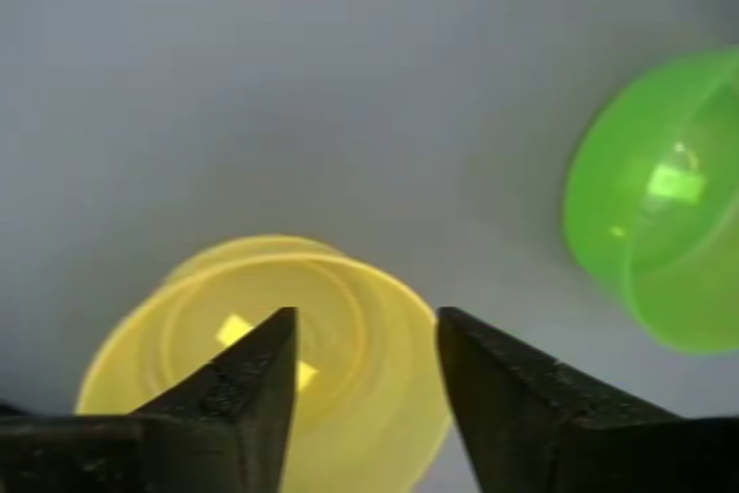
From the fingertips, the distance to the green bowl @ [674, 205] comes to 6.6 inches.
